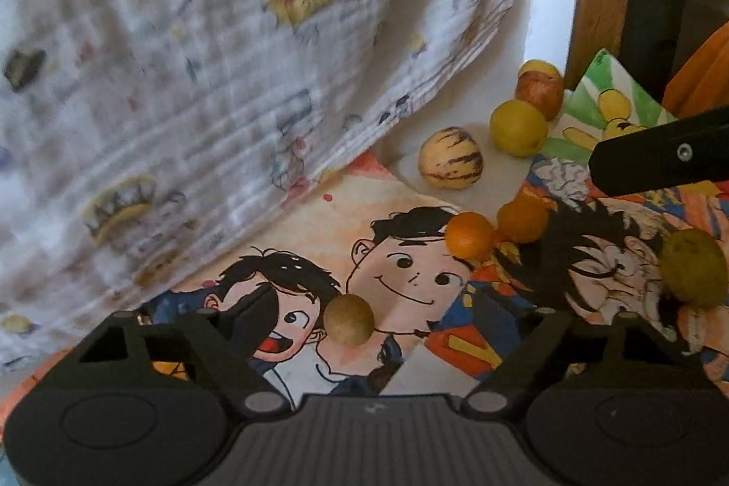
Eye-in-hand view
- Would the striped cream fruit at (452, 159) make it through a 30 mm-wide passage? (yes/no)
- no
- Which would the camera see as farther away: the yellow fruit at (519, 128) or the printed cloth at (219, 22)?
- the yellow fruit
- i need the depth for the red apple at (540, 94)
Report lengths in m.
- 0.419 m
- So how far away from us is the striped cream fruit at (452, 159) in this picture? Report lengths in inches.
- 11.5 in
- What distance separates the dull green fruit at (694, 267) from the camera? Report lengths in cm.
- 18.6 cm
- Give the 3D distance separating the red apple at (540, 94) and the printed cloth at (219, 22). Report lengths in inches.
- 15.3 in
